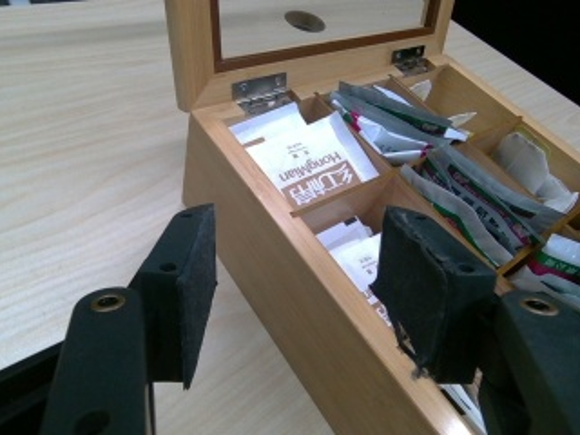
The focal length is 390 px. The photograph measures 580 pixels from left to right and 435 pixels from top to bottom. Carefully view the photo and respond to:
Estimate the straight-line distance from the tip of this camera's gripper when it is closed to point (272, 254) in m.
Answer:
0.07

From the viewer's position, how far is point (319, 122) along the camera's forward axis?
0.23m

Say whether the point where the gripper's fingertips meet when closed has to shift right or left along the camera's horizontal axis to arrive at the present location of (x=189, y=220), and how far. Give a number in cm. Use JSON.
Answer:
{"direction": "left", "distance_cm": 2.7}

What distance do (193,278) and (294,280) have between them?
0.10 meters

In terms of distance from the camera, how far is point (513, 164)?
0.911 ft

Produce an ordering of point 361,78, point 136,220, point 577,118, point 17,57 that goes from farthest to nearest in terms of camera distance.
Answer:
point 577,118 → point 17,57 → point 361,78 → point 136,220

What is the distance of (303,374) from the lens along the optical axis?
19.9 centimetres

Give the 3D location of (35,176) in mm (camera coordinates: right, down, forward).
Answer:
(-161, -26, 238)

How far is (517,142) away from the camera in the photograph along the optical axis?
0.27m

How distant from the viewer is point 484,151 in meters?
0.28

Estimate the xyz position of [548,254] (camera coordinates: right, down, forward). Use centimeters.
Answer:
(12.5, 1.8, 19.8)

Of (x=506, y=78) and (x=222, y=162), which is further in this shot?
(x=506, y=78)

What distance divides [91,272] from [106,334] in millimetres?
172

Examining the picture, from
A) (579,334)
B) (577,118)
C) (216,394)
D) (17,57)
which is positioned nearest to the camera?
(579,334)

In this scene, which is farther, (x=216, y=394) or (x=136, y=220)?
(x=136, y=220)

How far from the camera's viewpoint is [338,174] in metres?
0.21

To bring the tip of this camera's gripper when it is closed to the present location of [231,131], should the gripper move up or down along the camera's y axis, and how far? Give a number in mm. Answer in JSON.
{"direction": "up", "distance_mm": 53}

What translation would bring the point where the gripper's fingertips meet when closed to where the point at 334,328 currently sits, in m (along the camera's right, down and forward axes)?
(0.015, 0.038, 0.049)

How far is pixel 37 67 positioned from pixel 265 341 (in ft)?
0.92

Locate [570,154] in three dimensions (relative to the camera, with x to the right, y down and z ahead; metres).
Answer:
(0.184, -0.041, 0.269)

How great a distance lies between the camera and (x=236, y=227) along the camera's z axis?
0.20 metres

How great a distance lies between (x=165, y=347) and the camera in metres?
0.07

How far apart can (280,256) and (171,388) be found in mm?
84

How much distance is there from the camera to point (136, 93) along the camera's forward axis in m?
0.31

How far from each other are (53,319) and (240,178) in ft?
0.39

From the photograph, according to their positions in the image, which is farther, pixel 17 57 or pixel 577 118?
pixel 577 118

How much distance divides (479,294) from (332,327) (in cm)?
9.6
